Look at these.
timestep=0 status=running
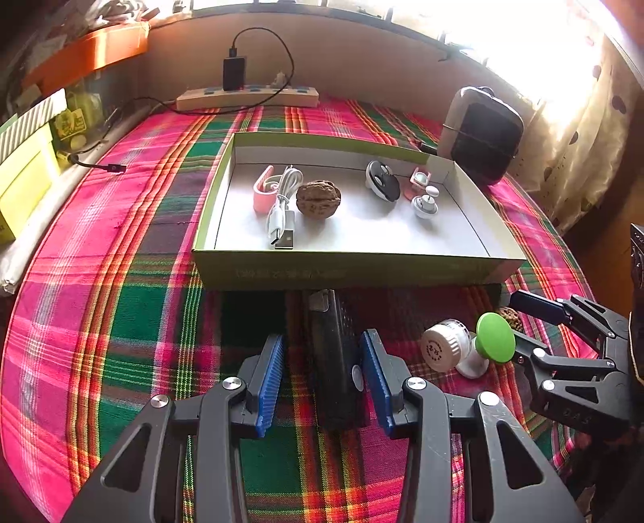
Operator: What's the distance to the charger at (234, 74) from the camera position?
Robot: about 310 millimeters
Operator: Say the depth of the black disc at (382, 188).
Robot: about 201 millimeters
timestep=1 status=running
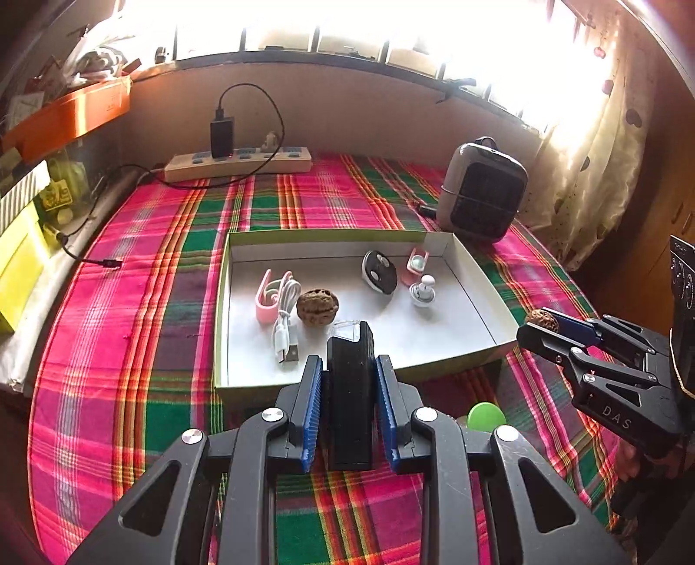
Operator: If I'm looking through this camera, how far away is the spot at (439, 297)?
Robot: about 263 millimeters
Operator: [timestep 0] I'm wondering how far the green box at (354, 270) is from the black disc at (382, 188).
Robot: about 104 millimeters
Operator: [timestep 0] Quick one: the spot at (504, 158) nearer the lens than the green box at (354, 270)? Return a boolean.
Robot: false
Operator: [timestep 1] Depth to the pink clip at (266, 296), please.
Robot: about 210 millimeters
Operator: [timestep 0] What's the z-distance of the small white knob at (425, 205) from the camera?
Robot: about 200 millimeters
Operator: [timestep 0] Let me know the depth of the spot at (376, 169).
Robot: about 207 millimeters
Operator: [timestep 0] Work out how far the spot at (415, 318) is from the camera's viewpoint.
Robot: about 151 millimeters
